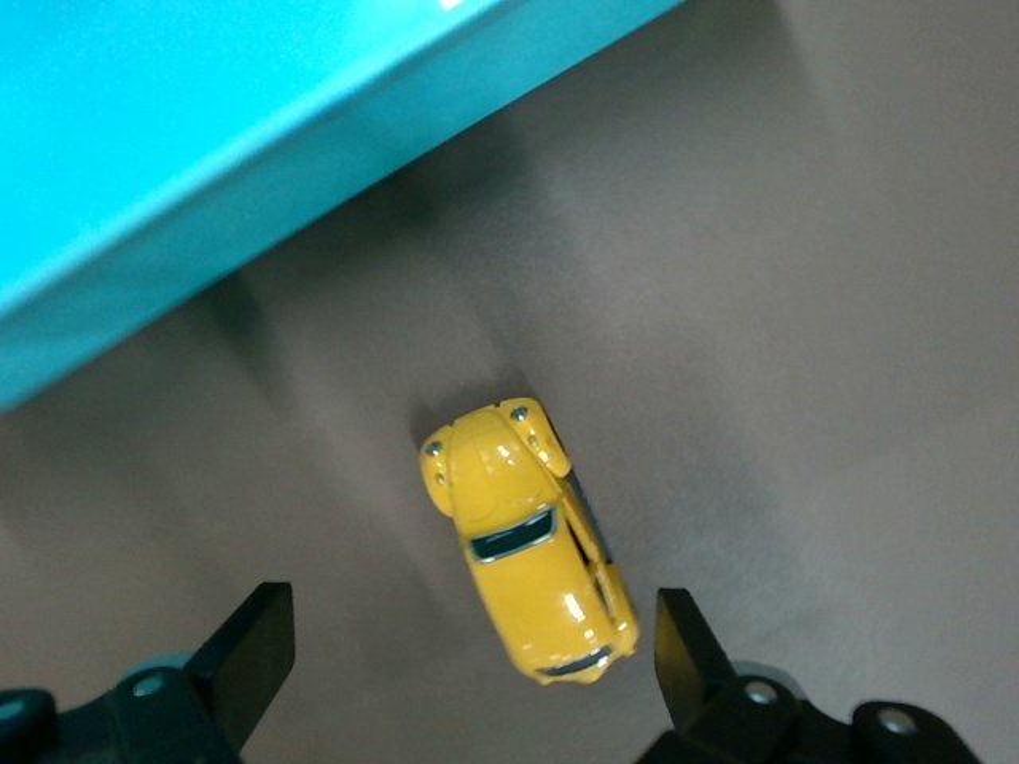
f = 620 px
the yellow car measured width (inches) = 1.8
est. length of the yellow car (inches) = 3.9
